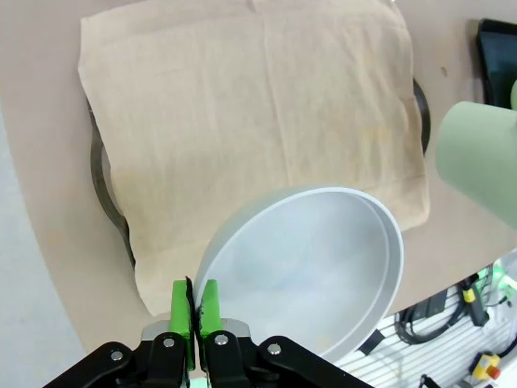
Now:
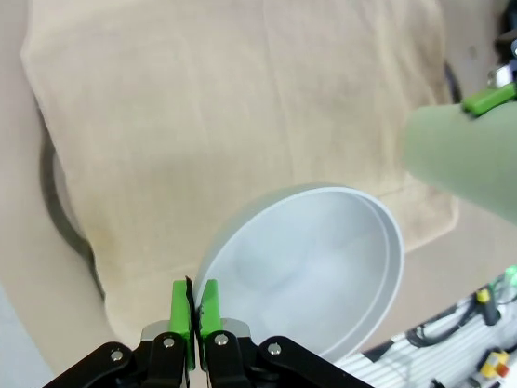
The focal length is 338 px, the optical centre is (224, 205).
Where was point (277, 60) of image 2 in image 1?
[275, 82]
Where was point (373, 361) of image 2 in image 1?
[365, 355]
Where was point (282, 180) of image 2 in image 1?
[278, 175]
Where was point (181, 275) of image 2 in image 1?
[197, 249]
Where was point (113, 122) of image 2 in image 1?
[148, 126]
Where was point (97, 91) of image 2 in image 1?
[136, 102]
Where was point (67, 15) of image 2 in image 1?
[113, 41]
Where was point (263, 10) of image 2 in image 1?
[265, 43]
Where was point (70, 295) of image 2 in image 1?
[103, 266]
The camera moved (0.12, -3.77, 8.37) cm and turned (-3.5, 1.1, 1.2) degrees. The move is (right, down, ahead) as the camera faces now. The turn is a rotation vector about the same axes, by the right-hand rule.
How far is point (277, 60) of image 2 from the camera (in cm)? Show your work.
In image 1: (275, 82)
Lens distortion: too large to triangulate
Depth by eye ≈ 28.3 cm
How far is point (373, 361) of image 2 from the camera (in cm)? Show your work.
In image 1: (365, 355)
Lens distortion: too large to triangulate
Depth by eye ≈ 58.7 cm
